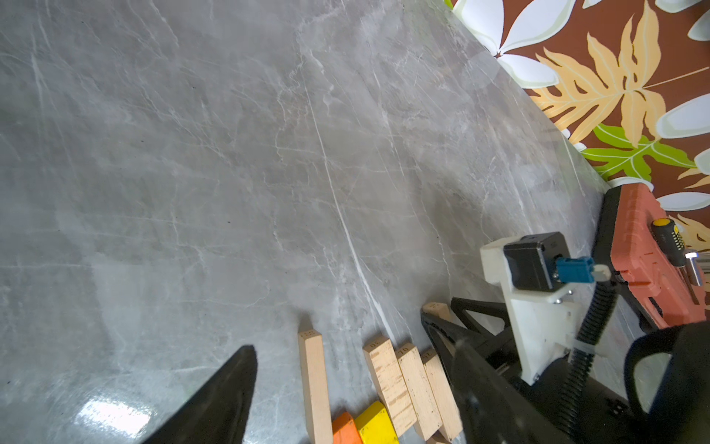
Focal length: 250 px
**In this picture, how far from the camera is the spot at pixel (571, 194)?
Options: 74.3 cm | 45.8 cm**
45.8 cm

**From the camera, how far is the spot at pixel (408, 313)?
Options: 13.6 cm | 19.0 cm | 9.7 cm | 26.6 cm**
26.6 cm

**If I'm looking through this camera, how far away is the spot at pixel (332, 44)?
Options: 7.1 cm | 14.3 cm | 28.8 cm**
28.8 cm

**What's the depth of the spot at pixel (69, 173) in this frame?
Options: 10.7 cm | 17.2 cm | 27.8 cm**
17.2 cm

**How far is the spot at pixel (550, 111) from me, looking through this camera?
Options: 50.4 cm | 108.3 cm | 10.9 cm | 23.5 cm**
50.4 cm

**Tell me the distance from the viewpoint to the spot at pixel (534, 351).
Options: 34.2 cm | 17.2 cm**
17.2 cm

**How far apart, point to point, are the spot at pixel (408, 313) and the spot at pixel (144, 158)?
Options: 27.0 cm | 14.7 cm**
27.0 cm

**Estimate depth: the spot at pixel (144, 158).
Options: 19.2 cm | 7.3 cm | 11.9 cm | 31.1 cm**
19.2 cm

